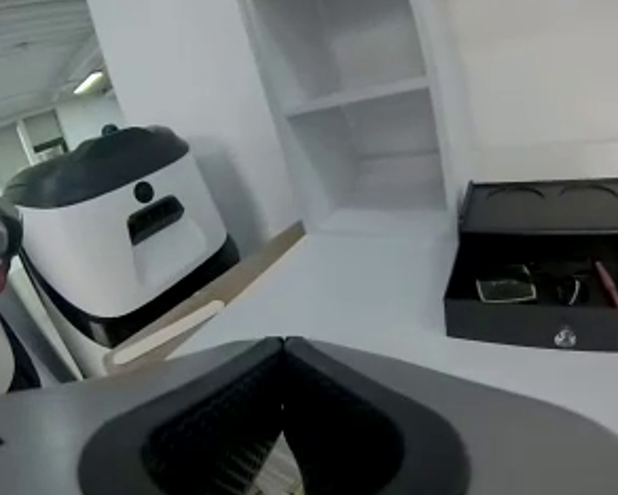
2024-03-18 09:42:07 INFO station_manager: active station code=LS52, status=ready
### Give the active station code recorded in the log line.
LS52

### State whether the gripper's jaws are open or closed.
Closed, with the tips together

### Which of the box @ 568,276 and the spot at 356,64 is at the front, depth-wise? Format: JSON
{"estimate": "box @ 568,276"}

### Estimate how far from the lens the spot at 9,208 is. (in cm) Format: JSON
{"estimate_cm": 17.9}

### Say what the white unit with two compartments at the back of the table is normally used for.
It is normally used for storing or displaying things.

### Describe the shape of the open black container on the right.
It is rectangular and box-like.

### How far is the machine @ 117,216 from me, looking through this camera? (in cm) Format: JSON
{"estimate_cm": 66.8}

